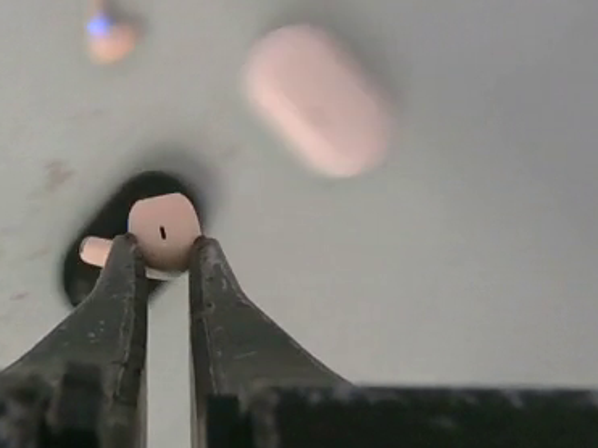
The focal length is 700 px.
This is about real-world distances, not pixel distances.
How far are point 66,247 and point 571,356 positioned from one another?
233mm

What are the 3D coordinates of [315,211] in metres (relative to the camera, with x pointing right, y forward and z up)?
(0.006, 0.297, 0.005)

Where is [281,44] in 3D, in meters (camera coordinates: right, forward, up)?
(-0.007, 0.263, 0.068)

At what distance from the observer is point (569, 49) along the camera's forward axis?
31.7cm

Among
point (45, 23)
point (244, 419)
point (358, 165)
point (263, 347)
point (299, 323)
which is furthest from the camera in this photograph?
point (299, 323)

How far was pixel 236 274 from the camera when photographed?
29.3cm

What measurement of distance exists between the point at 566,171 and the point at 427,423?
0.314m

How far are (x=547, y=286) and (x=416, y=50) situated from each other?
4.83 inches

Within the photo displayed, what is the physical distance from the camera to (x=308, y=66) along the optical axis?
0.860 ft

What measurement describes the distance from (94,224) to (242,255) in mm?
64

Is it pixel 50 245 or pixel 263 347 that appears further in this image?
pixel 50 245

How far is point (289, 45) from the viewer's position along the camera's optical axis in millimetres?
263

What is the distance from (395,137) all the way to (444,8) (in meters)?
0.057

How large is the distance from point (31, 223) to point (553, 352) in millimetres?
240

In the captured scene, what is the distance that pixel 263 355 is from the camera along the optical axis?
0.282 ft

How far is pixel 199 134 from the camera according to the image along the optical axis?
276 millimetres

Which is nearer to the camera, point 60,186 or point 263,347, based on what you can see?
point 263,347

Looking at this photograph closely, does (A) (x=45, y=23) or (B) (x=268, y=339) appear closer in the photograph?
(B) (x=268, y=339)

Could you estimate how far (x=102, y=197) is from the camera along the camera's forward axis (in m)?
0.270

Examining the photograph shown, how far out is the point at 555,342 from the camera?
343 millimetres

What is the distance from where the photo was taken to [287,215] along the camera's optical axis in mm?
294

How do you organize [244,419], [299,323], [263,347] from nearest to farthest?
[244,419] → [263,347] → [299,323]

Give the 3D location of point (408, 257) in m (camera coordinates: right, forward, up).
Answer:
(0.045, 0.314, -0.014)
